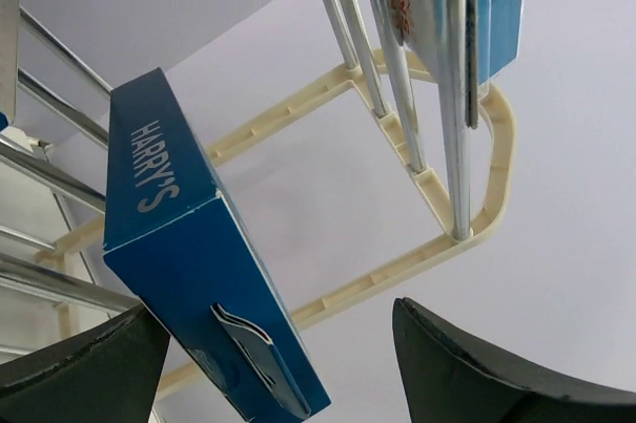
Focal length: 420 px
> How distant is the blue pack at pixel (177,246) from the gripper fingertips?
around 0.057 metres
